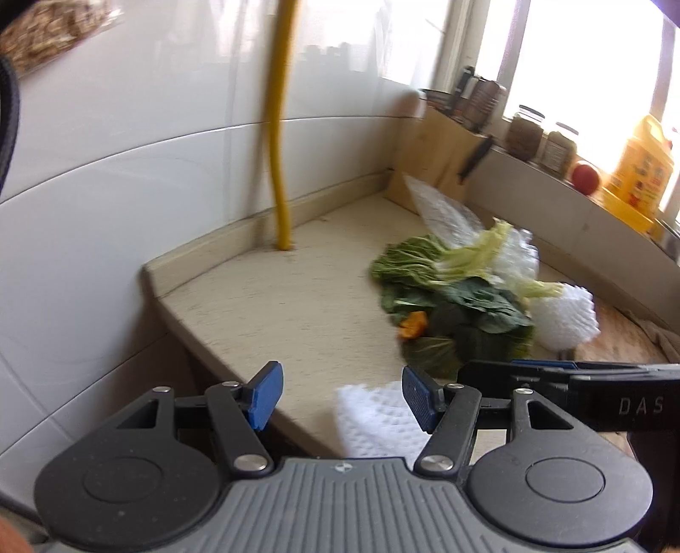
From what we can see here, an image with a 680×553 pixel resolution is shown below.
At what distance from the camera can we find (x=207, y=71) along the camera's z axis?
23.2cm

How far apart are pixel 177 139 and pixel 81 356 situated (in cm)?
25.3

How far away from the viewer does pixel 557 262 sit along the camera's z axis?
1.747 ft

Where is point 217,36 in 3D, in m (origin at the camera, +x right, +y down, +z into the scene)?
(-0.120, -0.249, 0.213)

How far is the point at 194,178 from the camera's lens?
0.298 metres

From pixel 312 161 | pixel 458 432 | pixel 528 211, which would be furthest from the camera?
pixel 528 211

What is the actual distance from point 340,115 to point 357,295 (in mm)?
288

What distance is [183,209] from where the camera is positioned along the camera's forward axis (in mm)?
306

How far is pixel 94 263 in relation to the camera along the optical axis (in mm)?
238

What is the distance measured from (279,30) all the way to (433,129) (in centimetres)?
32.7

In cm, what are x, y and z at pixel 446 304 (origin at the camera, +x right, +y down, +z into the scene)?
(10.5, 1.0, 30.9)

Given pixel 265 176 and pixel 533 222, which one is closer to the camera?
pixel 265 176

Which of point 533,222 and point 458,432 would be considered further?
point 533,222

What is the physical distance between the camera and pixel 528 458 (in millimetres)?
55

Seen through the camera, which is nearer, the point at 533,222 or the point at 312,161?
the point at 312,161

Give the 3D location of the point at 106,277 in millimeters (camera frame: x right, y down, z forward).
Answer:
(-239, -17, 257)

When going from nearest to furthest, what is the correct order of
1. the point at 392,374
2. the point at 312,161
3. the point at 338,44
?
the point at 392,374 → the point at 338,44 → the point at 312,161

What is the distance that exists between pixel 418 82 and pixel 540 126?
28.0 centimetres

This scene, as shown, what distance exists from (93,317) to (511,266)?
1.600ft

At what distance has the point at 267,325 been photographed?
1.033ft

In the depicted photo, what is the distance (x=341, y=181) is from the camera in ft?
1.779

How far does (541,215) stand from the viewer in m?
0.527

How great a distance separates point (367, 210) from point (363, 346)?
32.1 centimetres
